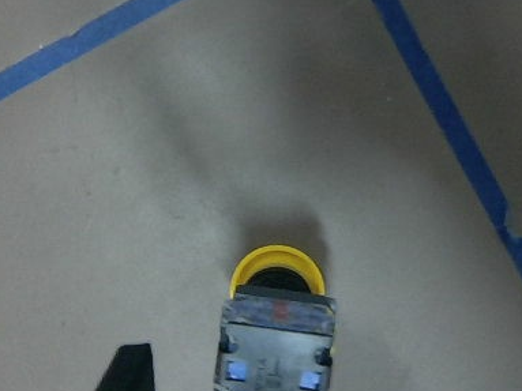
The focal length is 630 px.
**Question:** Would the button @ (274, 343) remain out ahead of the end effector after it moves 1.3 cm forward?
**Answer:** yes

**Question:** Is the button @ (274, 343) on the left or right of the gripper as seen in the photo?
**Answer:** left

